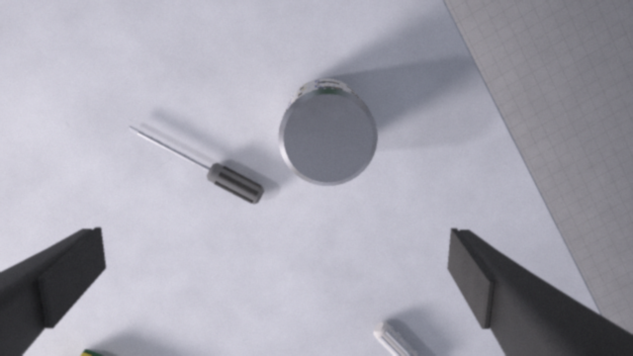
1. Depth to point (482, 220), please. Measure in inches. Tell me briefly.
Point (482, 220) sits 19.6 inches from the camera.
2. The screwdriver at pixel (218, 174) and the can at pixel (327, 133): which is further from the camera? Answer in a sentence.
Between the can at pixel (327, 133) and the screwdriver at pixel (218, 174), the one that lies farther from the camera is the screwdriver.
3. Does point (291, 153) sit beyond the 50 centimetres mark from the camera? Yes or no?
No
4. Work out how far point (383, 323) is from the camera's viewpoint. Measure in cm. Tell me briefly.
The range from the camera to point (383, 323) is 51.7 centimetres.
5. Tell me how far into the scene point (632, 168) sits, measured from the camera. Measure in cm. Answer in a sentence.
In this image, the depth of point (632, 168) is roughly 114.8 centimetres.
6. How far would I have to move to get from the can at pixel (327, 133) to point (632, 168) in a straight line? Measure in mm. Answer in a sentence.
As the crow flies, the can at pixel (327, 133) to point (632, 168) is 1068 millimetres.
